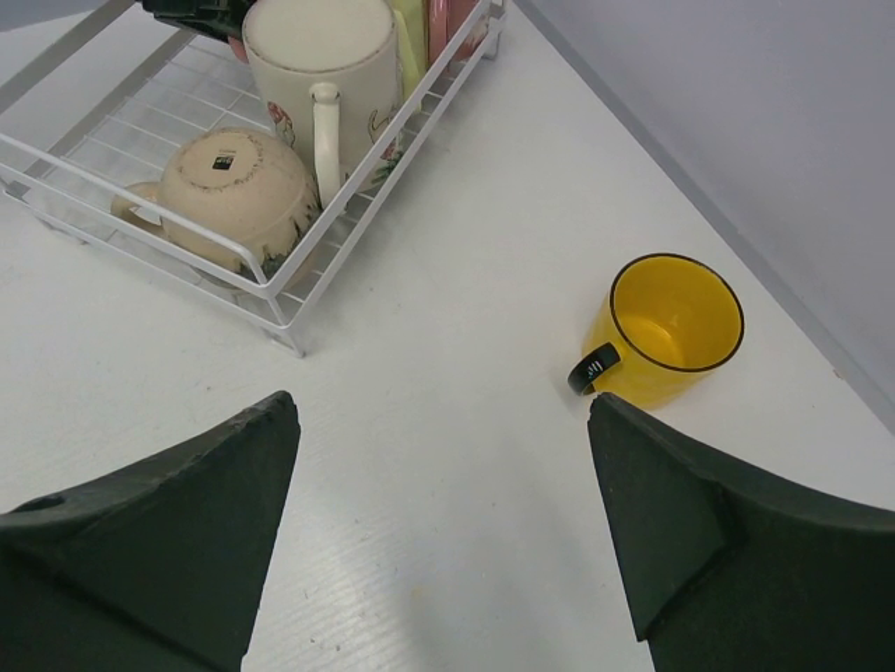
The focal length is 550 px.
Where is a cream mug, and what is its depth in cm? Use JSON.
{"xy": [322, 55], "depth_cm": 34.4}
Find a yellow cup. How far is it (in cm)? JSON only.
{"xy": [669, 322], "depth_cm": 42.5}
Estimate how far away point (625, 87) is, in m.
0.569
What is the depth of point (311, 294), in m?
0.387
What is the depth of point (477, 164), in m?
0.517
